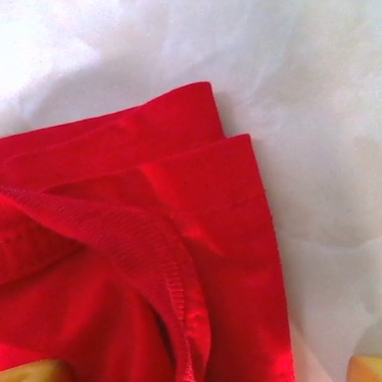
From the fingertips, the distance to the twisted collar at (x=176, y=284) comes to 0.026 m.
